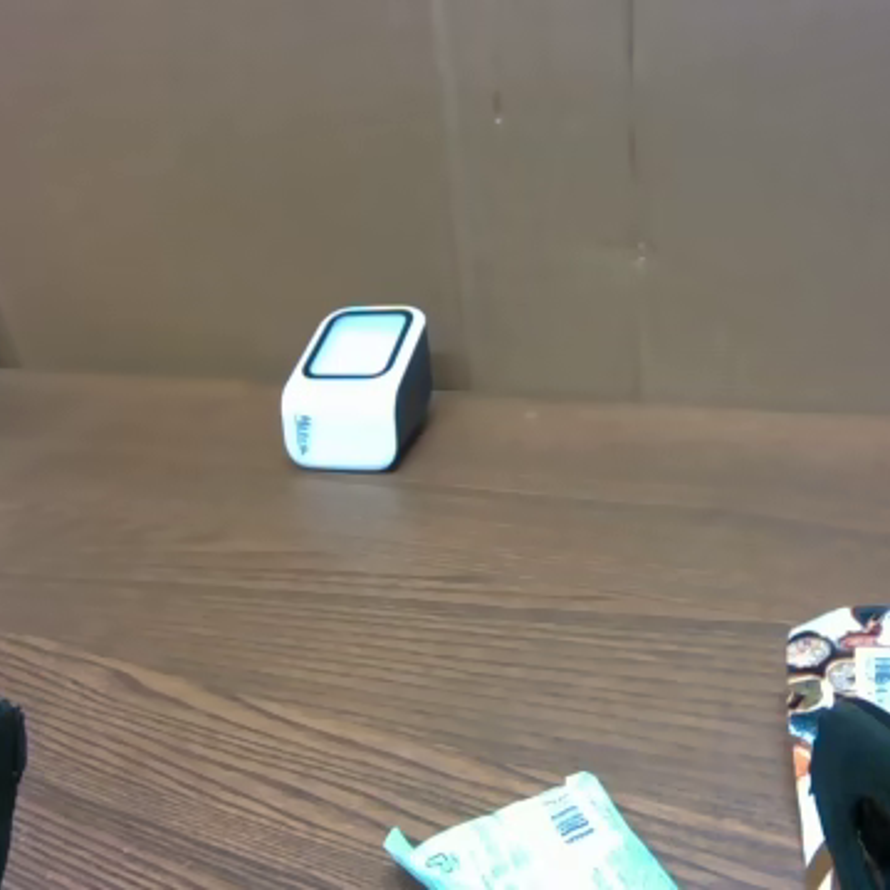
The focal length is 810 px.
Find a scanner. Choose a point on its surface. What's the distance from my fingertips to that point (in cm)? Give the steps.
Where the fingertips would meet: pixel (431, 736), depth ≈ 9.5 cm
Scanner: pixel (359, 386), depth ≈ 56.4 cm
Forward = object depth - fingertip depth = 56.4 - 9.5 = 46.9 cm
Right of the fingertips ≈ -5.1 cm
Down from the fingertips ≈ -7.3 cm
Distance = sqrt(forward^2 + right^2 + down^2) = sqrt(46.9^2 + (-5.1)^2 + (-7.3)^2) = 47.7 cm
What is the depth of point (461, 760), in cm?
32.8
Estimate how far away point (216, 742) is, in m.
0.355
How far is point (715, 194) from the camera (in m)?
0.546
